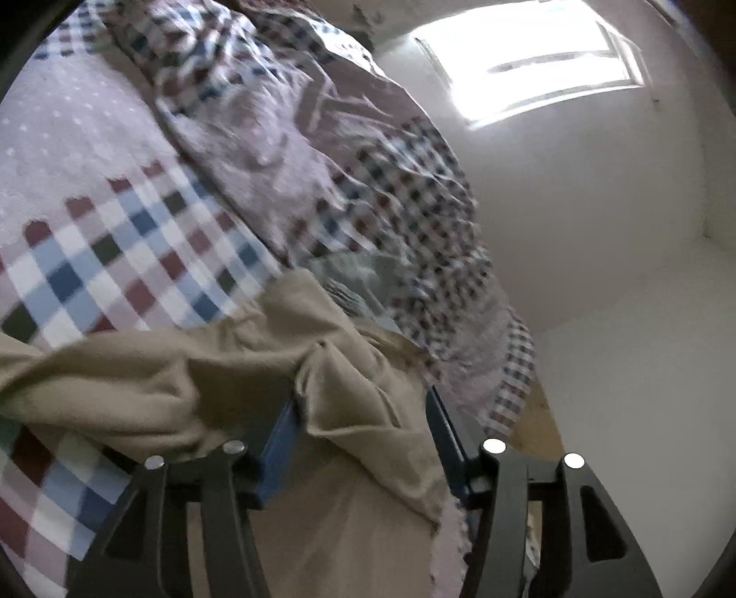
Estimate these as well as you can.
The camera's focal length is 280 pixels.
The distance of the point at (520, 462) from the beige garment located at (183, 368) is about 18.6 cm.
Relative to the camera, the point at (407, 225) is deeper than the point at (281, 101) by 21.8 cm.
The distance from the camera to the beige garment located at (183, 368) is 15.7 cm.
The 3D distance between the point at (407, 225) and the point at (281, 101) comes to 31.8 cm.
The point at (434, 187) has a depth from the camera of 52.8 cm.
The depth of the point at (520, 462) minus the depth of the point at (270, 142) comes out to -23.1 cm.
